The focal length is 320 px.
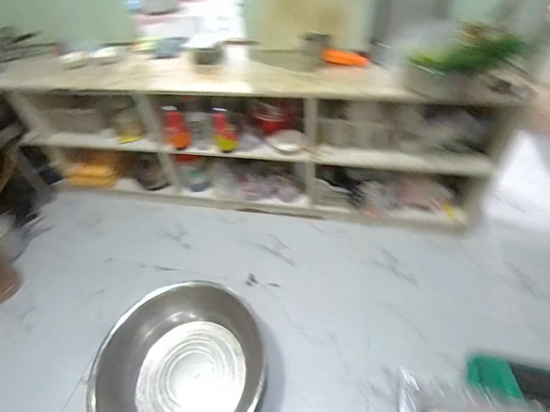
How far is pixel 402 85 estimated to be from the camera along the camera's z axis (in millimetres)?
1261

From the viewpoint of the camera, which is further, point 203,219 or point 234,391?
point 203,219

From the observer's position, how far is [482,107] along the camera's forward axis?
121.1cm

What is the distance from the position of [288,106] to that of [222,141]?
0.349 m

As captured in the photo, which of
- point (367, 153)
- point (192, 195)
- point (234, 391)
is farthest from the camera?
point (192, 195)

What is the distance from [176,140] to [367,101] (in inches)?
34.59

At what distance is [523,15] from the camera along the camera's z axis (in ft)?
3.974

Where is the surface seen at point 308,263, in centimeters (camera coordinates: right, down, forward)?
(17.2, 29.7, 164.8)

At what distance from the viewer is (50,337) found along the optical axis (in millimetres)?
1407

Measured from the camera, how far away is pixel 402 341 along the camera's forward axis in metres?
1.219

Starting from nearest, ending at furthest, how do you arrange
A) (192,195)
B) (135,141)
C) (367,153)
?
(367,153) < (135,141) < (192,195)

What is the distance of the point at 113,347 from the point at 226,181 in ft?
3.026

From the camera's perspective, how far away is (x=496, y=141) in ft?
4.125

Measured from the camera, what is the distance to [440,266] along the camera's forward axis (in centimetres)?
148.8

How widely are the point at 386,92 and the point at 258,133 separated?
0.578 m

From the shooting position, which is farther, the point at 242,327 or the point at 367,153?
the point at 367,153

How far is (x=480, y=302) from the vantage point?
4.500 ft

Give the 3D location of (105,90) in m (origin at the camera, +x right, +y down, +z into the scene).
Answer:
(-0.773, -0.530, 1.449)

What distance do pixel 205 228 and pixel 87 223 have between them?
594 millimetres

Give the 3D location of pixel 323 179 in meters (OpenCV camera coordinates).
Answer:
(0.230, -0.125, 1.505)

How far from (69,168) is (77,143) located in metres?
0.153

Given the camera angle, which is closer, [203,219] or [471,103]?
[471,103]

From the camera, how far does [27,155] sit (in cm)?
159.7
